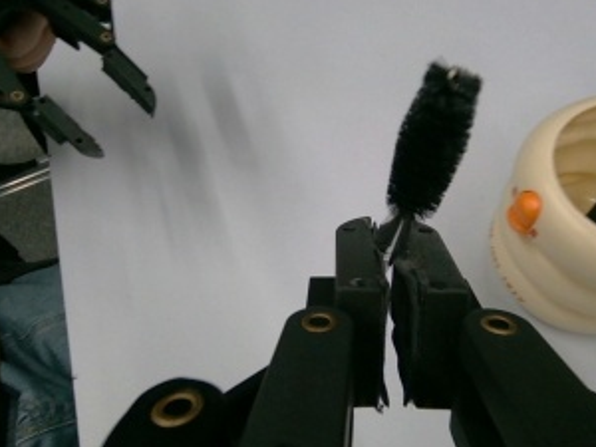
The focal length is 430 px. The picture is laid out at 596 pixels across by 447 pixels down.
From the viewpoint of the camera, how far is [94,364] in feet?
0.981

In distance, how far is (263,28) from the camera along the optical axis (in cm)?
42.2

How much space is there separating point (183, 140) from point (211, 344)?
179 mm

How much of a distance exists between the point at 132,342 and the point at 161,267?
0.179ft

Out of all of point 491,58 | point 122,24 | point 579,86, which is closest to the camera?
point 579,86

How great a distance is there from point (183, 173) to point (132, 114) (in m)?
0.095

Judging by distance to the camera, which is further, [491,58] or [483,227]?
[491,58]

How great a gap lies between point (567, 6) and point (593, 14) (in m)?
0.022

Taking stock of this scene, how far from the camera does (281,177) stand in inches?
13.21

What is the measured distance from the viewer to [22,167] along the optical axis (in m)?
1.295

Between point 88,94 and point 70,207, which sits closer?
point 70,207

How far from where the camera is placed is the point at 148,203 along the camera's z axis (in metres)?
0.353

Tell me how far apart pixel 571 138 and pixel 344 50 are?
0.228 meters

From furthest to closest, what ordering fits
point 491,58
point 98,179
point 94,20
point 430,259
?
point 98,179
point 491,58
point 94,20
point 430,259

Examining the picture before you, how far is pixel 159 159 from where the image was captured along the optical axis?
0.372m

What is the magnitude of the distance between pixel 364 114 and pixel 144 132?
0.634 feet

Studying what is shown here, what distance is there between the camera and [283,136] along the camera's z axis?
35.4 cm

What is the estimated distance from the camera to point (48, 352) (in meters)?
0.426

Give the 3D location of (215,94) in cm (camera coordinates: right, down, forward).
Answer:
(-7.3, -11.6, 39.4)

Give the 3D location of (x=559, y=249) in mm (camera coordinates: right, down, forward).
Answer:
(113, 11, 177)

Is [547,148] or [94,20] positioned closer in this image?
[547,148]

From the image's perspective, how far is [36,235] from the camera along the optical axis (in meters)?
1.189

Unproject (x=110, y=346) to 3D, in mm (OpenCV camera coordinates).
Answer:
(-125, 83, 302)
